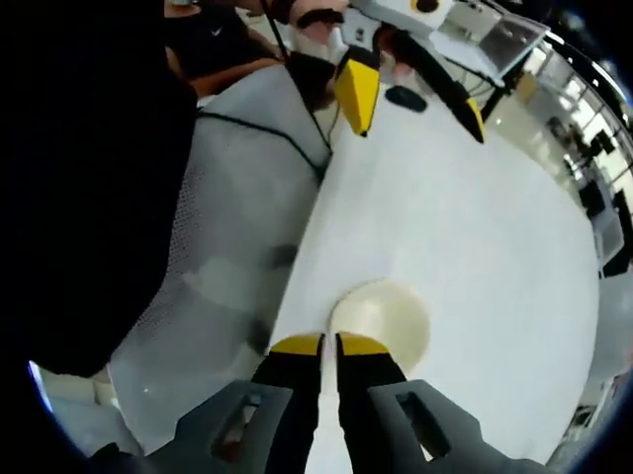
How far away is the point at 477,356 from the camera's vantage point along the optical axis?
0.712 ft

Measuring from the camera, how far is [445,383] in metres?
0.206

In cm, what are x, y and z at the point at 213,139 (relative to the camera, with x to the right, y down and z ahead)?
(-10.7, -9.5, 16.0)

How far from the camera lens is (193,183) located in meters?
0.150

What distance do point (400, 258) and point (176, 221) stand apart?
0.253m

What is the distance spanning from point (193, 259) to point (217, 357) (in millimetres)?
110

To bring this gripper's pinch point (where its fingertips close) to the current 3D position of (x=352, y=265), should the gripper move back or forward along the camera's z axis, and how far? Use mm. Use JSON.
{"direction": "forward", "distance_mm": 129}

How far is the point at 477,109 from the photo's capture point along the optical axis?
13.9 centimetres

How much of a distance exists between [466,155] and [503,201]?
0.124 meters

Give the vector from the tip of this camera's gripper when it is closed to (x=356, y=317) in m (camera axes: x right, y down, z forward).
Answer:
(0.023, 0.035, 0.105)

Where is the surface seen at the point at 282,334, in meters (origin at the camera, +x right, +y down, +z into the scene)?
(-0.053, 0.110, 0.226)

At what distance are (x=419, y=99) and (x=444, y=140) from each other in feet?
0.400

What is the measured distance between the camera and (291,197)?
0.265m

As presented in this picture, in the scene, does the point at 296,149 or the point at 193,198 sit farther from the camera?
the point at 296,149

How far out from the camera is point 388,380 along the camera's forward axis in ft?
0.212

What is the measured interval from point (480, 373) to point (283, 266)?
1.119ft

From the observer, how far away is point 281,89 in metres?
0.194

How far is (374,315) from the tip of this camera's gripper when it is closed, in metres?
0.121

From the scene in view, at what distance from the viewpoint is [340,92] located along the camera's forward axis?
10.5 cm

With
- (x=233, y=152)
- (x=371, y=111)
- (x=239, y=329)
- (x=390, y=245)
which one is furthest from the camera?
(x=390, y=245)

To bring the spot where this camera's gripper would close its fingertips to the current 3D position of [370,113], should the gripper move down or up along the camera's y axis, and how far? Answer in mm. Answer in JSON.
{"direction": "up", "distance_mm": 125}

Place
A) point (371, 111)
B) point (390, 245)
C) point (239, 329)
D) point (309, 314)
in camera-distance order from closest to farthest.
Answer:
point (371, 111) < point (239, 329) < point (309, 314) < point (390, 245)

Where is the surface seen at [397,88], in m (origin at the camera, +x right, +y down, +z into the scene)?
(0.156, -0.342, 0.361)

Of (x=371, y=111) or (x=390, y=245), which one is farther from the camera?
(x=390, y=245)

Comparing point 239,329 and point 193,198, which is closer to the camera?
point 193,198

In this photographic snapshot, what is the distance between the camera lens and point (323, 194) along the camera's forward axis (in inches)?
11.35

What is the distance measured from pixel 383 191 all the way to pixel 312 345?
254 mm
